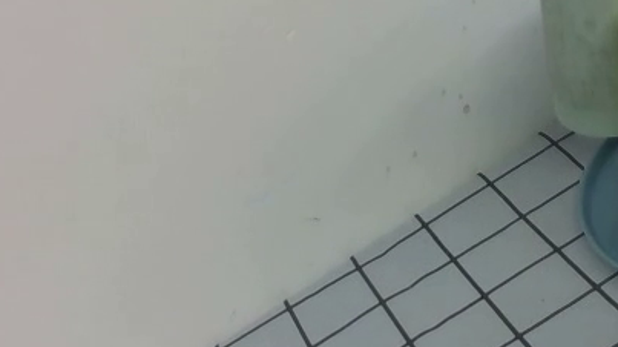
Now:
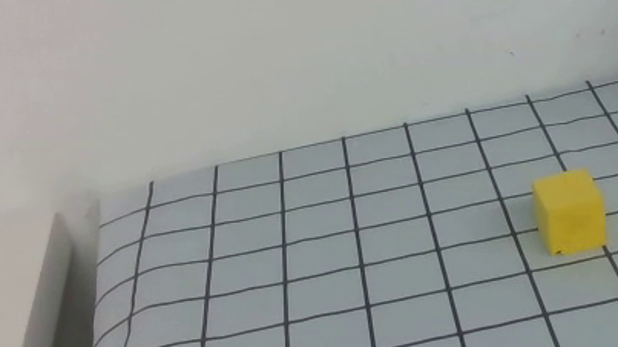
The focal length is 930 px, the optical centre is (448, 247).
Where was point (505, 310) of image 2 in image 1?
out of view
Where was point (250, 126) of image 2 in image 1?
out of view
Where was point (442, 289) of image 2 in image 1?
out of view
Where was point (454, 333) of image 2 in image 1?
out of view
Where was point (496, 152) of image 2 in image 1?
out of view
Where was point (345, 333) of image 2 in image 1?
out of view
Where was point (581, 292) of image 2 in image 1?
out of view
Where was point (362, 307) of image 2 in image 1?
out of view
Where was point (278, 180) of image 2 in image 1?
out of view
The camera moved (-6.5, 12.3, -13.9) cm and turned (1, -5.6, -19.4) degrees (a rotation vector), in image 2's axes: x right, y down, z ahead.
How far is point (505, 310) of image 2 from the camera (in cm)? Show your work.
Match in image 1: out of view, so can't triangulate
Depth ≈ 51.7 cm
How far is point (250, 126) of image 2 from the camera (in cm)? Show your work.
Match in image 1: out of view, so can't triangulate
Depth ≈ 67.9 cm
